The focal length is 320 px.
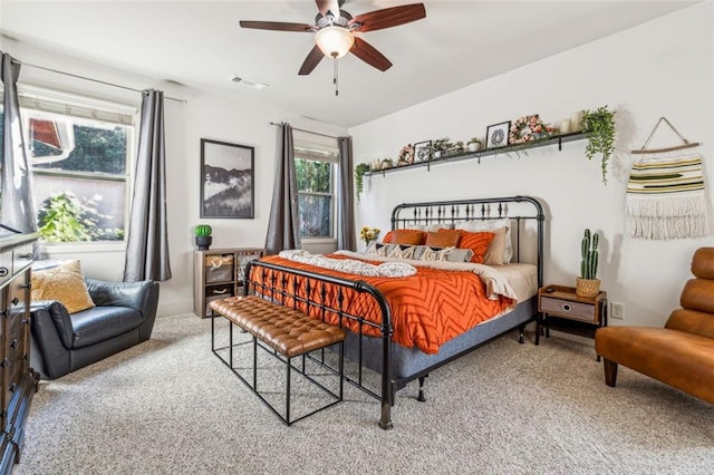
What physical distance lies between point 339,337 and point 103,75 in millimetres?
3804

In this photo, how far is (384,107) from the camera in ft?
15.3

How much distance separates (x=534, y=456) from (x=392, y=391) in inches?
28.8

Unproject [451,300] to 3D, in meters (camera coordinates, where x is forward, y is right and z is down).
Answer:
(2.08, 0.61, 0.41)

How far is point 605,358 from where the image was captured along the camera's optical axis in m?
2.21

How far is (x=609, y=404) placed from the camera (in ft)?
6.57

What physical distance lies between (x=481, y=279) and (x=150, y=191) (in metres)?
3.53

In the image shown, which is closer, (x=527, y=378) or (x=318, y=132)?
(x=527, y=378)

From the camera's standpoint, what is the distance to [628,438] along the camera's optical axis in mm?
1680

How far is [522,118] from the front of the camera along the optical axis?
136 inches

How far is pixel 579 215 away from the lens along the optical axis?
3.10 meters

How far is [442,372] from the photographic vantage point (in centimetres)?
243

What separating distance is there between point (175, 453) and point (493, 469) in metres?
1.50

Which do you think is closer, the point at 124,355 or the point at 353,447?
the point at 353,447

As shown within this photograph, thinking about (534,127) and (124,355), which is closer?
(124,355)

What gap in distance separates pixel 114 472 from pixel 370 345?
4.42 feet

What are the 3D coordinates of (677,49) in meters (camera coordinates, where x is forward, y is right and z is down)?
(2.57, 2.55, -1.50)

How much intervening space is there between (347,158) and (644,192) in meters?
3.89

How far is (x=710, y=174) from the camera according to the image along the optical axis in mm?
2434

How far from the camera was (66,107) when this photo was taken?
128 inches

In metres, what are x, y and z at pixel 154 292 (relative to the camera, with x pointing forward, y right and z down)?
(2.96, -1.86, 0.51)

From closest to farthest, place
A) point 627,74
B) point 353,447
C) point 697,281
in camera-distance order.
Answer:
point 353,447 → point 697,281 → point 627,74

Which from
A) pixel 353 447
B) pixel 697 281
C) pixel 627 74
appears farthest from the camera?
pixel 627 74
